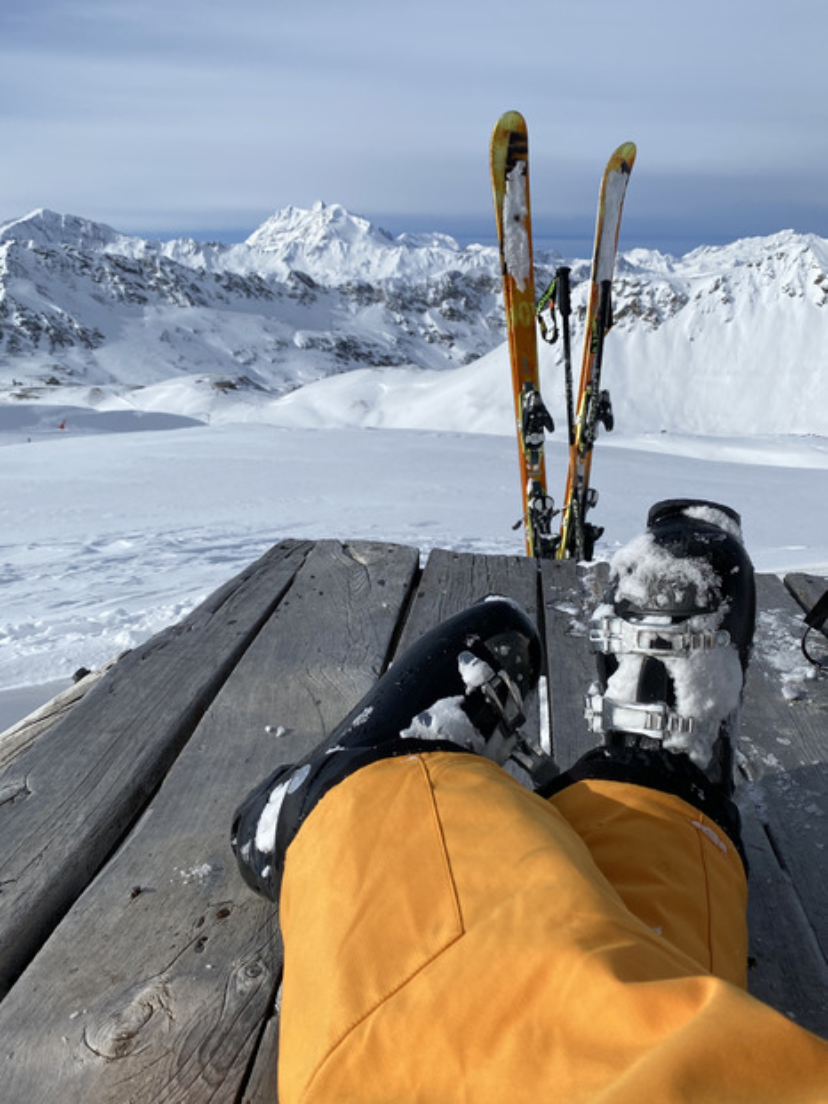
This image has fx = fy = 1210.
What's the z-distance of the pair of ski seen at x=526, y=344 from the camera?

Roughly 3.81 m.

